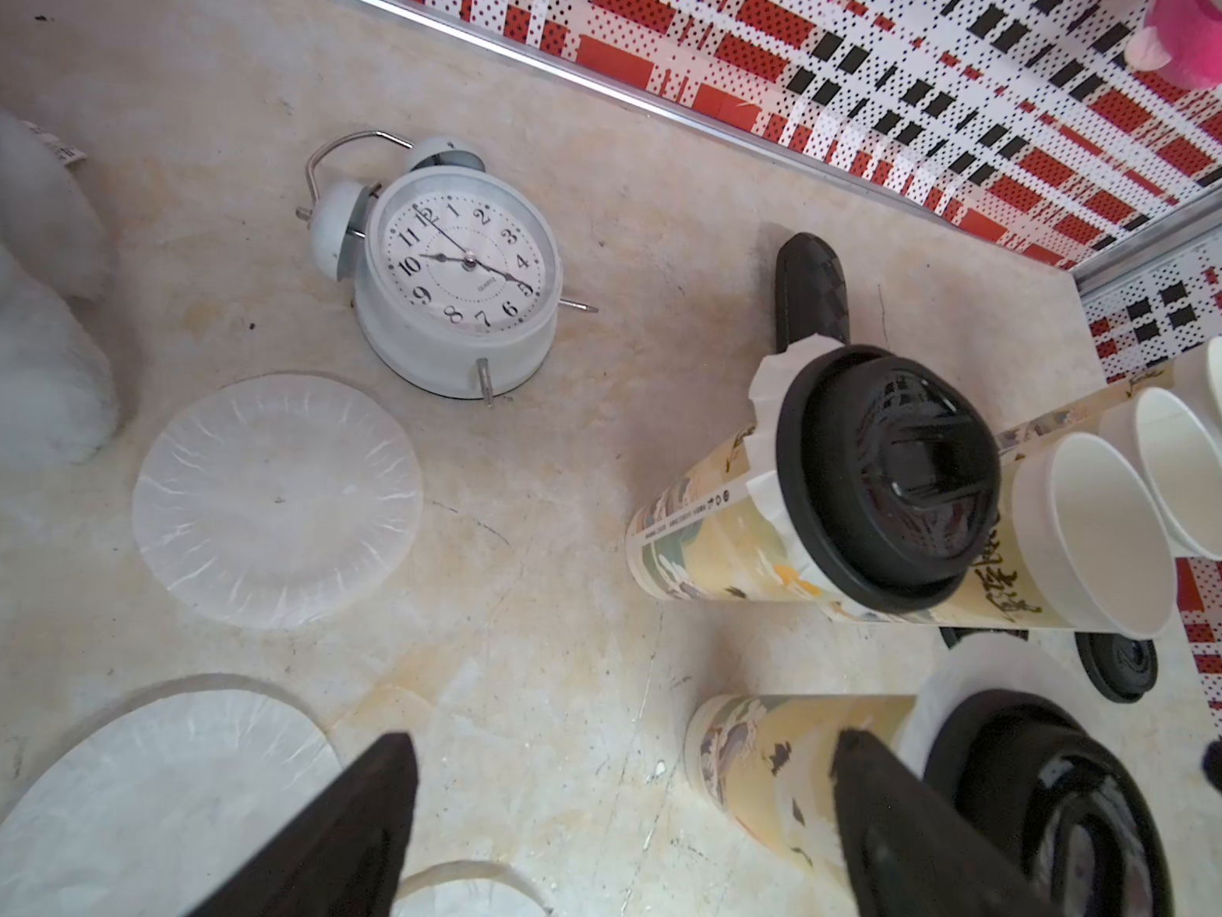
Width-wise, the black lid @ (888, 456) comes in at 0.079 metres.
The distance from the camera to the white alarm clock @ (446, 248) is 0.288 metres.
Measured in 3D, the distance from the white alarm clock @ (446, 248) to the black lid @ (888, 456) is 0.242 metres.
